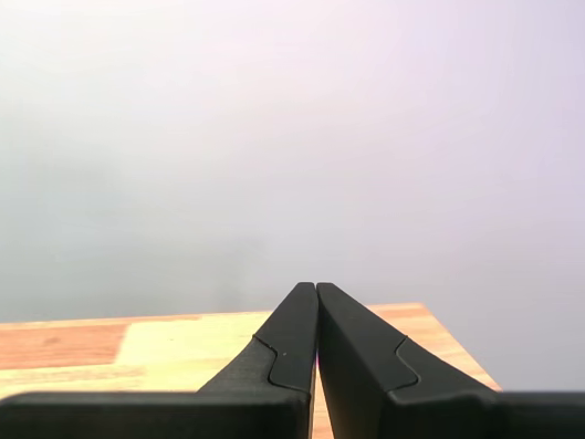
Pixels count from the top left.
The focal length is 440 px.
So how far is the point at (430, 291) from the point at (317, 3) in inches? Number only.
29.8

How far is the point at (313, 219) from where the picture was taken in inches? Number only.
42.1

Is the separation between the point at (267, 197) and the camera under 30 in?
no

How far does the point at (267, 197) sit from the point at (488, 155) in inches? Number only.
21.5

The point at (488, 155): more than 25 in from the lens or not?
yes

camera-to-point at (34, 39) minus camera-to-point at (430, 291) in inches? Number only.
-11.3

